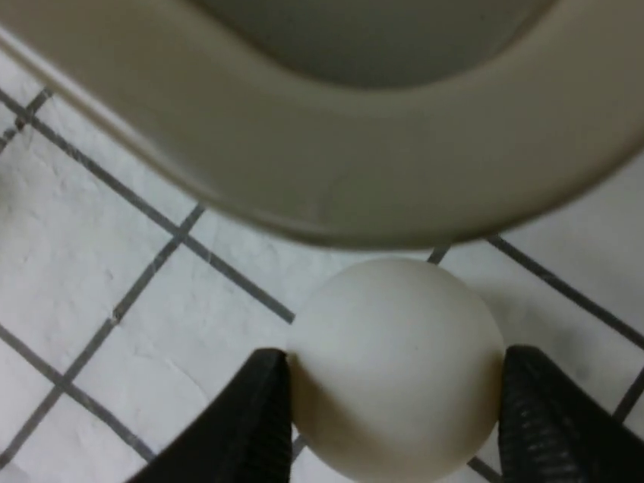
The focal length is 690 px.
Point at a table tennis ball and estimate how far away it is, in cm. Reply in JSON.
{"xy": [396, 348], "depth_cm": 10.7}
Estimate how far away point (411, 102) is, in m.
0.062
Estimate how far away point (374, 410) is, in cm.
10.5
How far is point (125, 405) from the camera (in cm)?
14.5
